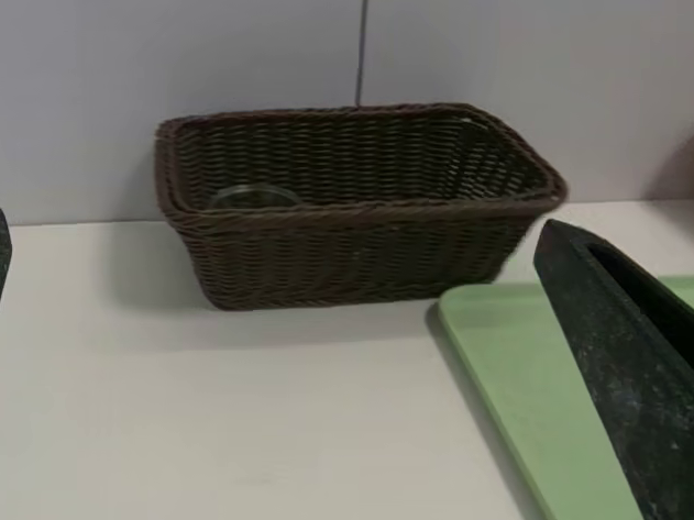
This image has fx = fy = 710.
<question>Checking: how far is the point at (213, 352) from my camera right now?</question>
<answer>approx. 50.0 centimetres</answer>
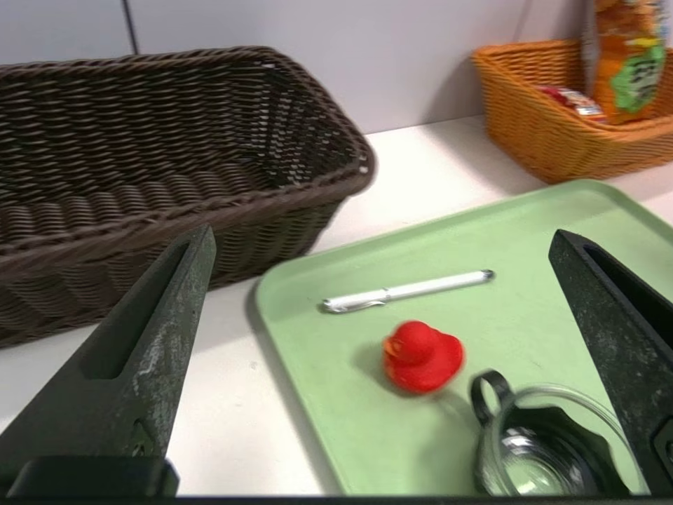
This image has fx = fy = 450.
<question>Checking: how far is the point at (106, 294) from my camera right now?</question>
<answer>approx. 27.9 centimetres</answer>
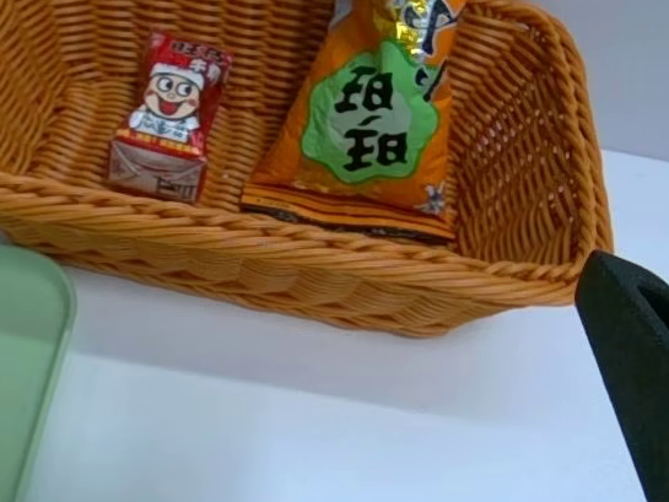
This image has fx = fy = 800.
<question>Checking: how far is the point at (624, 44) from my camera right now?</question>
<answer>approx. 47.5 centimetres</answer>
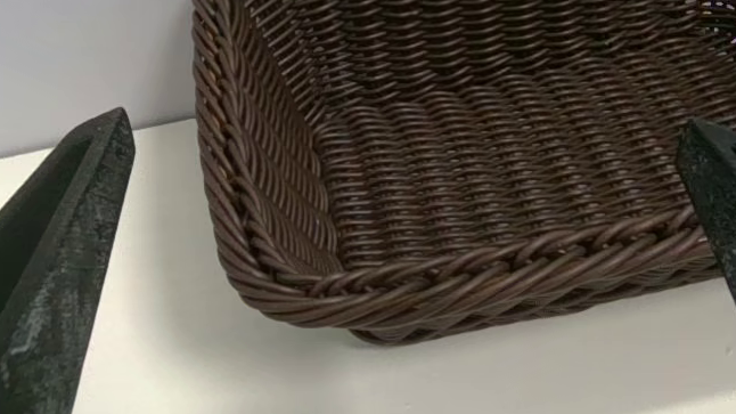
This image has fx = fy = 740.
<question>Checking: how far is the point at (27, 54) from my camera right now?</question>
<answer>approx. 36.0 centimetres</answer>
